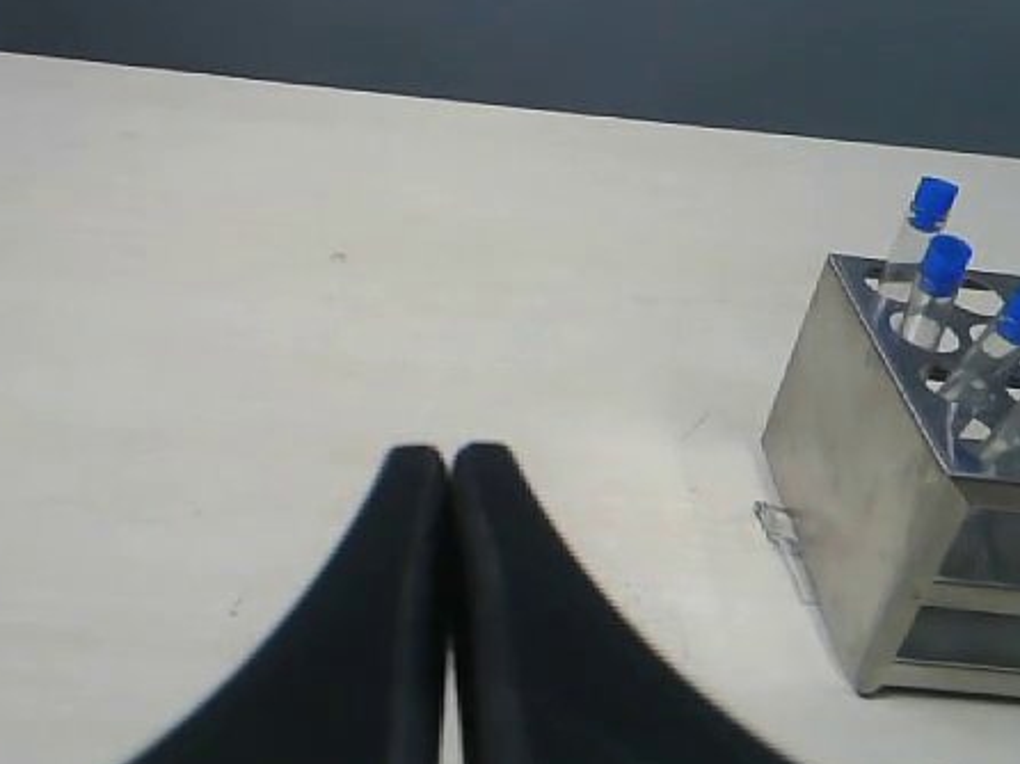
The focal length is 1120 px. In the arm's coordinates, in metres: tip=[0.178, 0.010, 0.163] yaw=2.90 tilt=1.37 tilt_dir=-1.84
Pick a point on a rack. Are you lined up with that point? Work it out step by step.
Rack: at (863, 499)
Spot straight below the gripper: below the picture
Gap right in the picture ~ 0.158 m
Gap up in the picture ~ 0.175 m
Picture right, in the arm's axes = (cos(yaw), sin(yaw)) = (cos(2.90), sin(2.90)) = (-0.971, 0.239)
Picture up, in the arm's axes = (-sin(yaw), cos(yaw)) = (-0.239, -0.971)
Move = gap right * picture right + gap up * picture up = 0.158 * (-0.971, 0.239) + 0.175 * (-0.239, -0.971) = (-0.195, -0.132) m
Target = tip + move = (0.178, 0.010) + (-0.195, -0.132) = (-0.017, -0.122) m
Distance to move = sqrt((-0.195)**2 + (-0.132)**2) = 0.235 m
Lined up (within 0.02 m)? 0.235 >= 0.02, so no
